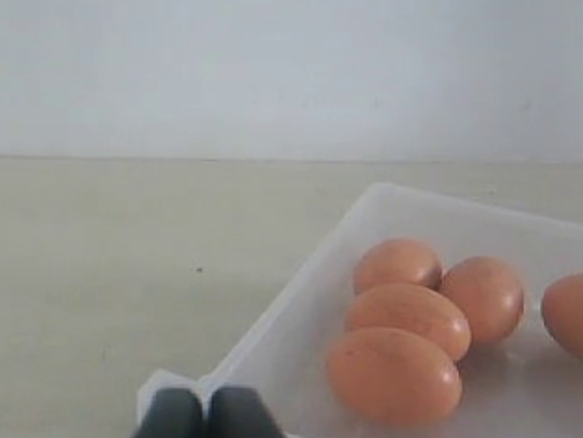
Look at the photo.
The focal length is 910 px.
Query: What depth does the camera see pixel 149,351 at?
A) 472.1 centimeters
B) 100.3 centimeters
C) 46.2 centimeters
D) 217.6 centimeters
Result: C
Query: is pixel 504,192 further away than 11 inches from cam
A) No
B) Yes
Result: B
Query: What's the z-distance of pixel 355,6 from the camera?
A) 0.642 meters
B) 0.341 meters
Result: A
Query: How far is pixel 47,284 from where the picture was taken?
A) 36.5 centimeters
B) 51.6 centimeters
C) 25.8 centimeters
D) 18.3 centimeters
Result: B
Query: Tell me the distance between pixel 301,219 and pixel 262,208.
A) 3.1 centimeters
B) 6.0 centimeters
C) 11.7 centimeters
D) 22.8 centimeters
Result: A
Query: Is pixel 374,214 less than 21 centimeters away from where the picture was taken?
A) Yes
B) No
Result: B
